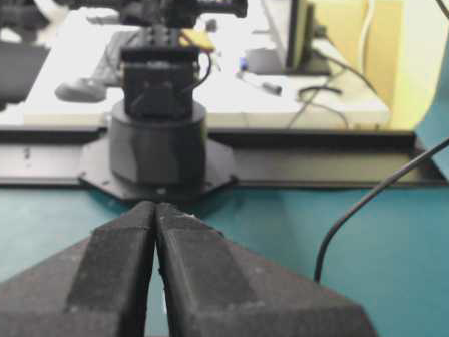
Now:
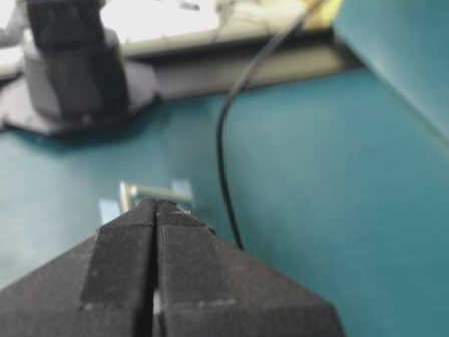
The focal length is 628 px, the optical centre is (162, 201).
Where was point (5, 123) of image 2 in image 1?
[81, 180]
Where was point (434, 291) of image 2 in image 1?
out of view
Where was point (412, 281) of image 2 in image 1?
out of view
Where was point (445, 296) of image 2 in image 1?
out of view
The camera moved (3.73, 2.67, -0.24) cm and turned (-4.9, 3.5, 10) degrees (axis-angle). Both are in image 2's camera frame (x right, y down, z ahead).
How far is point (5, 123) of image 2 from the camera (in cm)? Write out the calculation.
Match in image 1: (81, 180)
Lens distortion: small
With the camera's turn undone = (81, 180) rotated by (4.9, -3.5, -10) degrees = (34, 144)
Shift in x = 34 - 5 = 29 px
Pixels from centre = 34 - 162 = -128 px
Depth = (focal length * move right - pixels from centre * move ahead) / shift = (628 * 3.73 - (-128) * (-0.24)) / 29 = (2342.44 - 30.72) / 29 = 2311.72 / 29 = 79.7 cm
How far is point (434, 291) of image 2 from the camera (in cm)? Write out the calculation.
Match in image 1: out of view, so can't triangulate
Depth by eye ≈ 50.4 cm
